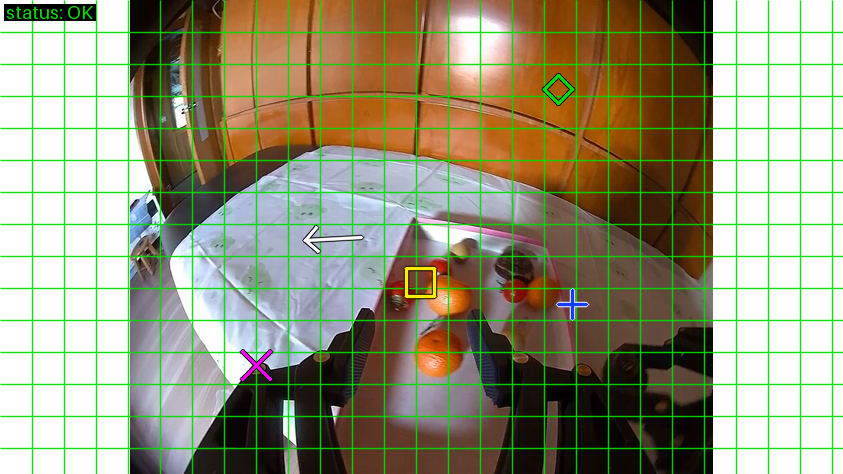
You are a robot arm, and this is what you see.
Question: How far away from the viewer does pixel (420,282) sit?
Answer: ~0.241 metres

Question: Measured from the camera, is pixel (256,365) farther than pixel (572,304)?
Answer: No

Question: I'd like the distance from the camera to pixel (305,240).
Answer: ~0.282 metres

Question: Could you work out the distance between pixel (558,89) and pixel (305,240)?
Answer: ~0.559 metres

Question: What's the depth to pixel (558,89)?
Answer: ~0.306 metres

